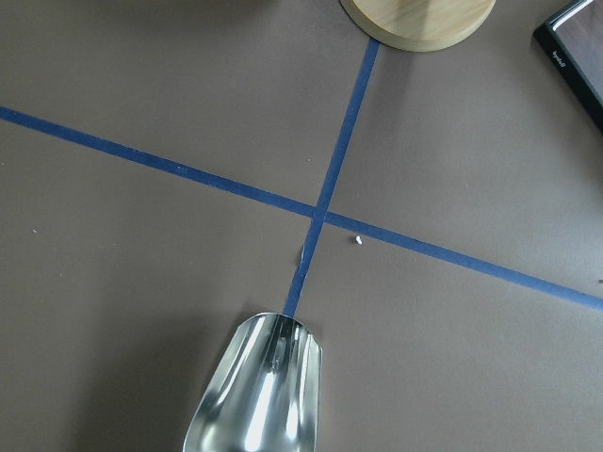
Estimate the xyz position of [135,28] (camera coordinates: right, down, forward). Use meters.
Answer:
(-0.138, -0.162, 0.359)

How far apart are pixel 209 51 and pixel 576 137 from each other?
328mm

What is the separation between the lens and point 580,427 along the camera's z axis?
379 mm

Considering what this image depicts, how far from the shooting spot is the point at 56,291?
0.348m

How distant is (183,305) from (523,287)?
0.290 meters

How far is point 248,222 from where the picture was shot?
1.187 ft

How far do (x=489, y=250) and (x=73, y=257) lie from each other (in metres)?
0.347

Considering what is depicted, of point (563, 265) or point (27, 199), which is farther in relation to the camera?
point (563, 265)

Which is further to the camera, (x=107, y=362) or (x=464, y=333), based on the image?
(x=464, y=333)

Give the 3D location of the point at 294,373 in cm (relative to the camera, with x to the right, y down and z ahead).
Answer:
(-0.7, 11.8, 34.5)

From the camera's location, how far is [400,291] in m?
0.370

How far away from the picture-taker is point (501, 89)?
38.2cm

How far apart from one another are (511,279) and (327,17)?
0.275m

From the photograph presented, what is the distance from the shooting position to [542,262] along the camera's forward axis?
0.380m

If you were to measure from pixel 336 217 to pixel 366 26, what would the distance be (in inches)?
6.46

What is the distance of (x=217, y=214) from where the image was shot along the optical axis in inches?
14.17

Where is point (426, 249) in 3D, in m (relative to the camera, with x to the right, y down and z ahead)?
(0.106, 0.021, 0.373)

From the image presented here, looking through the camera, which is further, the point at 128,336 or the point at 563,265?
the point at 563,265

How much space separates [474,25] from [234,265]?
0.288 meters

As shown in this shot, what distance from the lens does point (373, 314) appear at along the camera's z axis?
36.8 cm

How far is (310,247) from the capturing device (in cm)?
36.5
